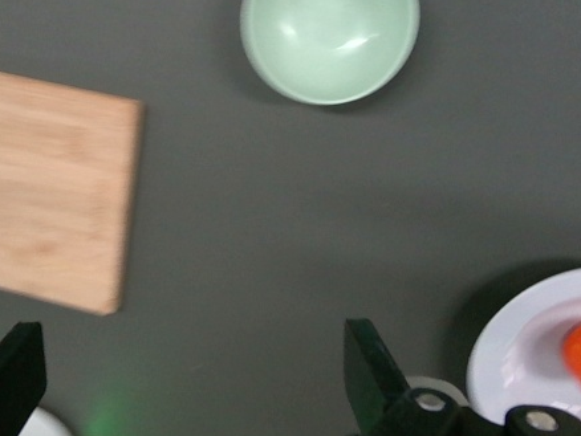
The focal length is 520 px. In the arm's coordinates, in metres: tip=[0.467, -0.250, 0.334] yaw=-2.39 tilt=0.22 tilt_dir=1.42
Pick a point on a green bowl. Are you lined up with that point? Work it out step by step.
Green bowl: pixel (330, 17)
Going straight down, the gripper lands at: (278, 145)
Offset right in the picture ≈ 0.047 m
Offset up in the picture ≈ 0.118 m
Picture right, in the arm's axes = (cos(yaw), sin(yaw)) = (cos(-2.39), sin(-2.39)) = (-0.731, -0.683)
Picture up, in the arm's axes = (-sin(yaw), cos(yaw)) = (0.683, -0.731)
Move = offset right * picture right + offset up * picture up = 0.047 * (-0.731, -0.683) + 0.118 * (0.683, -0.731) = (0.046, -0.118) m
New position = tip + move = (0.467, -0.250) + (0.046, -0.118) = (0.513, -0.368) m
Length of the move = sqrt(0.046^2 + (-0.118)^2) = 0.127 m
Lined up (within 0.02 m)? 0.127 >= 0.02, so no
